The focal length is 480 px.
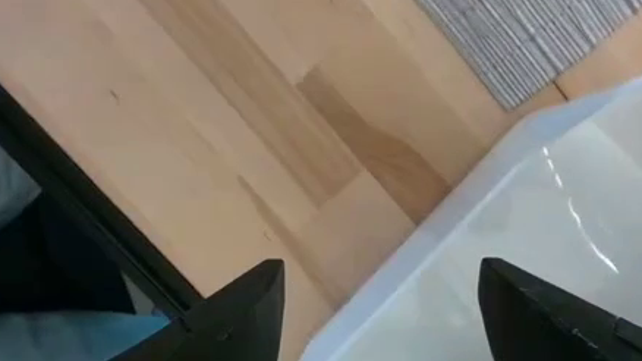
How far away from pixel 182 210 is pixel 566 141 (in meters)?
0.17

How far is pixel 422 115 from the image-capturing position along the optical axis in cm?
20.3

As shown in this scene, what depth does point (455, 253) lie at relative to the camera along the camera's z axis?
208mm

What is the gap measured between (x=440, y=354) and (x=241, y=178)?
4.81 inches

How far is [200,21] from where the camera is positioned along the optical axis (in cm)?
20.5

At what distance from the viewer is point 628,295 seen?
7.99 inches

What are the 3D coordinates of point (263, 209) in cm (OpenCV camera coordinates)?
(-2.5, 1.3, 21.5)

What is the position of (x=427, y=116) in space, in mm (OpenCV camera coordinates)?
(45, -27, 203)

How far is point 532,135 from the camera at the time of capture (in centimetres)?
17.9

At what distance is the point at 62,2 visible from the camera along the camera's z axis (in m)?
0.21

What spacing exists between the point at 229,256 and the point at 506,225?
125 millimetres

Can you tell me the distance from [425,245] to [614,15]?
0.12 meters

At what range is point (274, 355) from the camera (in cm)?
9.4

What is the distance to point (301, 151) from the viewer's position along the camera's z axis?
21.0 centimetres
